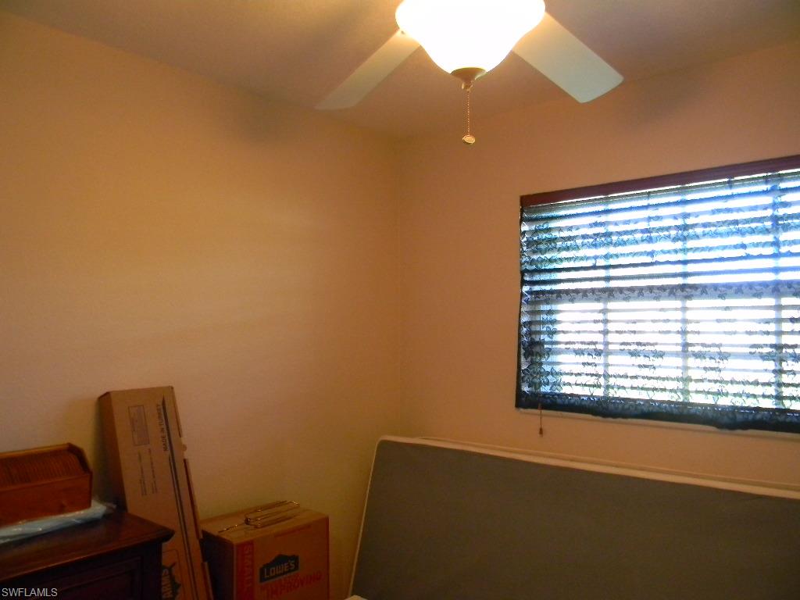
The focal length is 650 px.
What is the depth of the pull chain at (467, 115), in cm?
136.0
